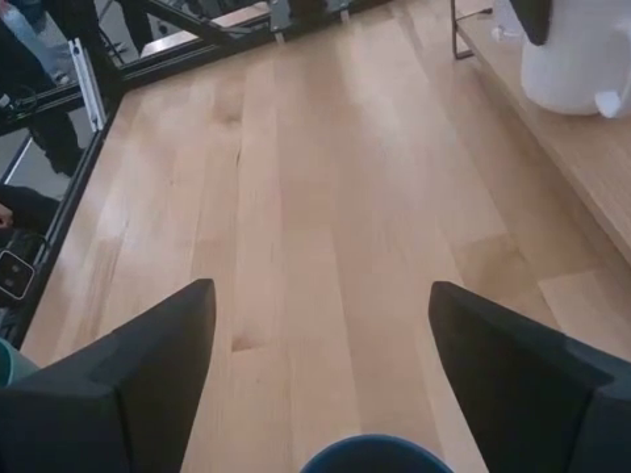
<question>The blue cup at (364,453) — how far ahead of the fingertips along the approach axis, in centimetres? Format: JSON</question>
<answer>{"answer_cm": 4.0}</answer>
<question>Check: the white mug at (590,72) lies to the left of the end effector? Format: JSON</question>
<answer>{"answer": false}</answer>
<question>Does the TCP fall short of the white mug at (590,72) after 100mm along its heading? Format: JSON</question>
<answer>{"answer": true}</answer>
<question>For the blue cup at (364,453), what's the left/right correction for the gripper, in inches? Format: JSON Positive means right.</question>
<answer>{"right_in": 0.9}</answer>
